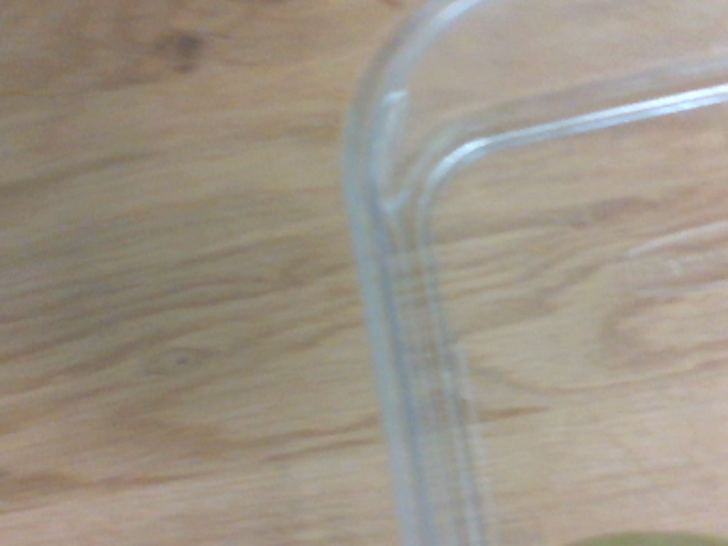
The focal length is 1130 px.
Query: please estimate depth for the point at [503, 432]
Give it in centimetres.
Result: 32.5 cm
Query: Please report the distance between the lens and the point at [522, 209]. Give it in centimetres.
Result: 34.0 cm
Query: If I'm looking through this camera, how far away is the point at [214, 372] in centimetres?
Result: 31.4 cm
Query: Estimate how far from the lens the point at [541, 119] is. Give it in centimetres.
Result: 33.0 cm
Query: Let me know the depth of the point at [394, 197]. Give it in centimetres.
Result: 32.5 cm
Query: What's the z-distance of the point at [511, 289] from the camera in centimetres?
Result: 33.6 cm
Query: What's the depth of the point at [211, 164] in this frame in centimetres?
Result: 32.2 cm
